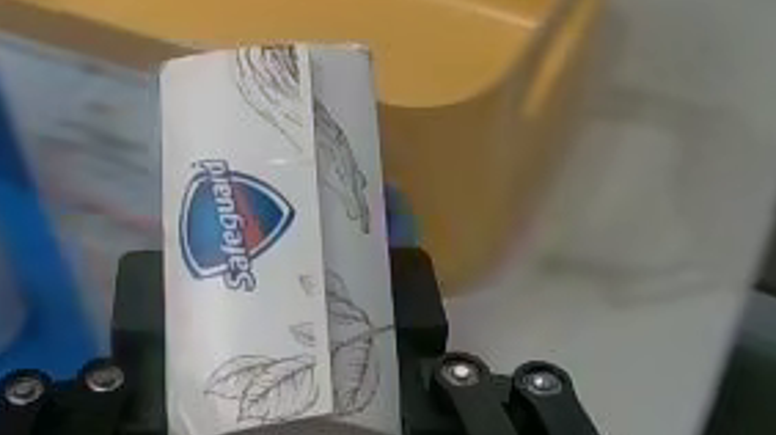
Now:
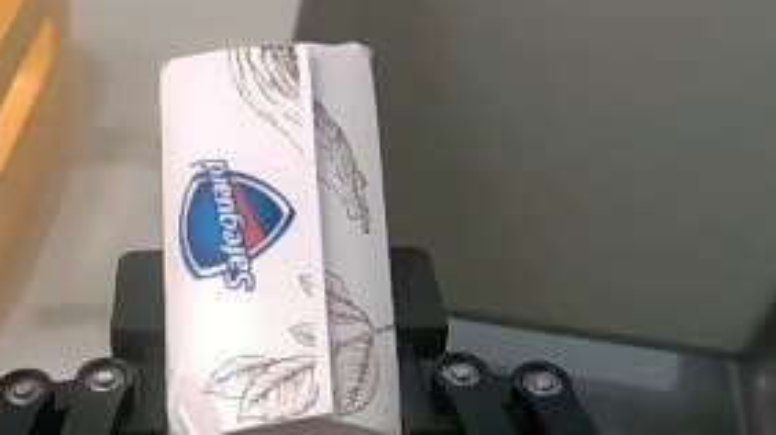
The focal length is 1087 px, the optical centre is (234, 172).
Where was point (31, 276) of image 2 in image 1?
[533, 224]
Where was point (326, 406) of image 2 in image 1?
moved
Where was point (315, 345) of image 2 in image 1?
moved
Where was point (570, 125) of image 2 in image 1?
out of view
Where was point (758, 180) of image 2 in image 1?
out of view
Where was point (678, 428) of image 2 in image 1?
out of view
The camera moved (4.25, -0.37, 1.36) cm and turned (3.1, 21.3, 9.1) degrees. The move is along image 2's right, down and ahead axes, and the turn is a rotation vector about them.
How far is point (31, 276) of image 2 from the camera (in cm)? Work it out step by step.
Same point in image 1: (533, 224)
Lens distortion: small
With the camera's turn undone = (533, 224) rotated by (-3.1, -21.3, -9.1) degrees = (132, 266)
Parallax in x = 132 − 31 = 101 px
Pixels from centre = 132 − 234 = -102 px
Depth = (focal length × move right − pixels from centre × move ahead) ÷ parallax = (1087 × 4.25 − (-102) × 1.36) ÷ 101 = (4619.75 − (-138.72)) ÷ 101 = 4758.47 ÷ 101 = 47.1 cm
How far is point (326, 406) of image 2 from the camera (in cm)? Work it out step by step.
Same point in image 1: it moved, so can't triangulate
Estimated depth ≈ 14.3 cm
